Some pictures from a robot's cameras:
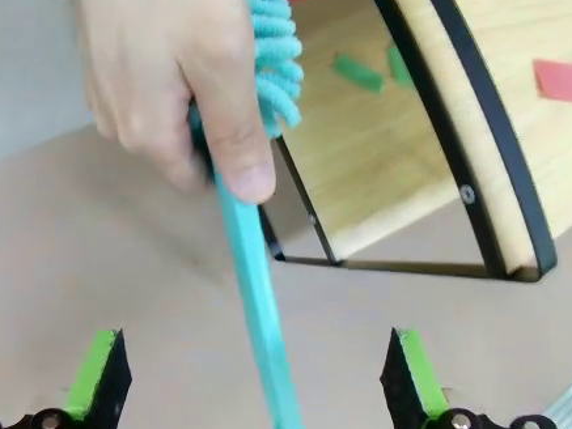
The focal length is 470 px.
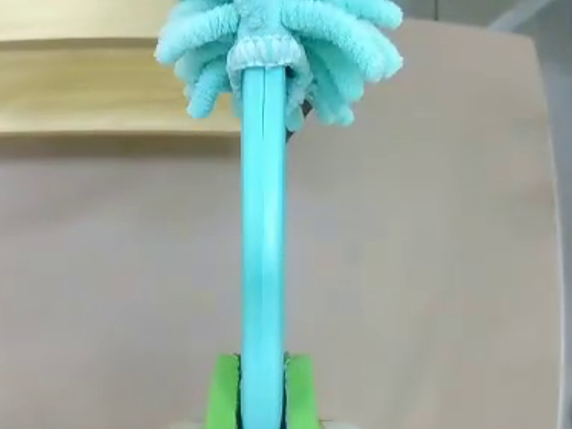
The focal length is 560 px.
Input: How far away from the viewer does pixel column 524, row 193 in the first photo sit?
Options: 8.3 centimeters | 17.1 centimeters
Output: 17.1 centimeters
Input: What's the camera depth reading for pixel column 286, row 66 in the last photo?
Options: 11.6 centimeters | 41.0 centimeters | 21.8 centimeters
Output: 11.6 centimeters
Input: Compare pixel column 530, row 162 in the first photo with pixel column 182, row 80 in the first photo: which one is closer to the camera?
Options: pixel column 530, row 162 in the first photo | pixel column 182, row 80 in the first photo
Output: pixel column 182, row 80 in the first photo
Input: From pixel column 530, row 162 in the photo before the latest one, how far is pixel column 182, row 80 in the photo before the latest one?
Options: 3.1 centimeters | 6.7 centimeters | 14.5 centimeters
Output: 14.5 centimeters
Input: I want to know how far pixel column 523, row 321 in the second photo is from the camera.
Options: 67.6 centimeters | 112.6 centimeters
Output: 67.6 centimeters
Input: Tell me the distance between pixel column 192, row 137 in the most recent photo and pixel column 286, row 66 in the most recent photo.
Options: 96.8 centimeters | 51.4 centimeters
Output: 51.4 centimeters
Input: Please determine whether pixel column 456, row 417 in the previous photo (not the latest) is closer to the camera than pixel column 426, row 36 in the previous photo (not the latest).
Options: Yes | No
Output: Yes
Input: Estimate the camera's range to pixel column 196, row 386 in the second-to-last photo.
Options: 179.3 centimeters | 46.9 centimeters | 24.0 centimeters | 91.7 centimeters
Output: 46.9 centimeters
